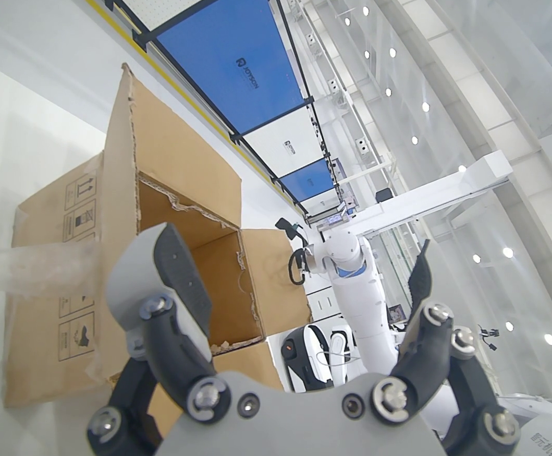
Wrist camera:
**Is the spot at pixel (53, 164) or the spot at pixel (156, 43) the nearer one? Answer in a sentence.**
It looks like the spot at pixel (53, 164) is nearer.

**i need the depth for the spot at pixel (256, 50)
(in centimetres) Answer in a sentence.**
It's about 228.7 centimetres away.

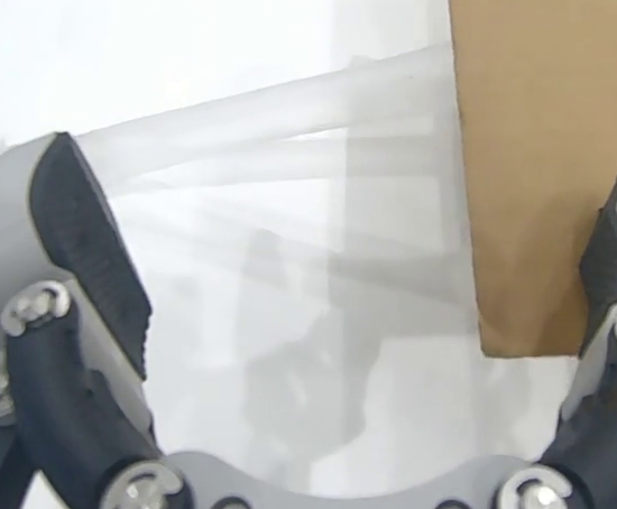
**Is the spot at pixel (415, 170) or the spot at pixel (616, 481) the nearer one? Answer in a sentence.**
It looks like the spot at pixel (616, 481) is nearer.

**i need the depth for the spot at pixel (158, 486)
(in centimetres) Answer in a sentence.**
It's about 6.8 centimetres away.

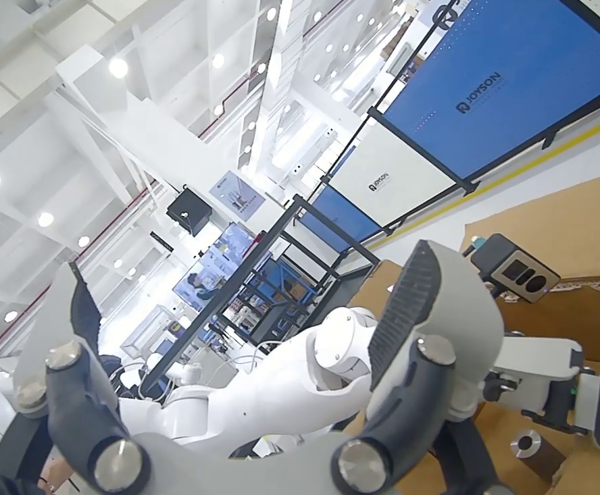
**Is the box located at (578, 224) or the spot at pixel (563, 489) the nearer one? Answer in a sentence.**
It looks like the spot at pixel (563, 489) is nearer.

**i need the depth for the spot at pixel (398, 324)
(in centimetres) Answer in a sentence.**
It's about 9.4 centimetres away.

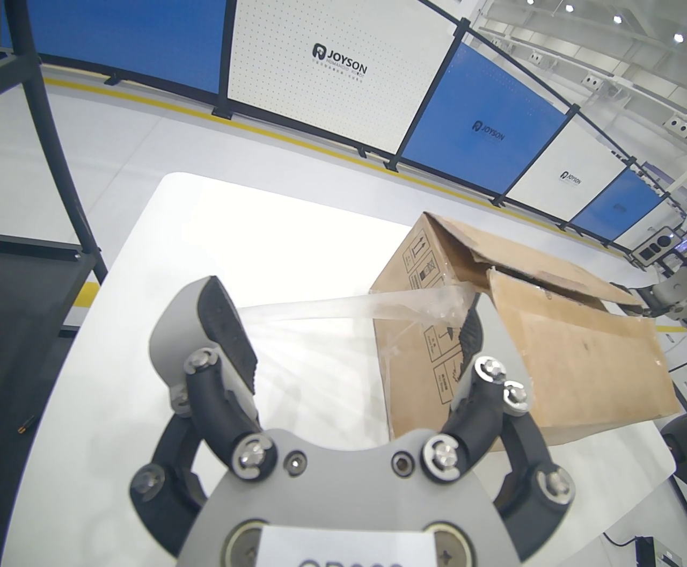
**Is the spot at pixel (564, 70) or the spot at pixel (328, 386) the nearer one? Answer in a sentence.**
It looks like the spot at pixel (328, 386) is nearer.

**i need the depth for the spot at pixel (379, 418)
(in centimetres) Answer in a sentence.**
It's about 29.8 centimetres away.

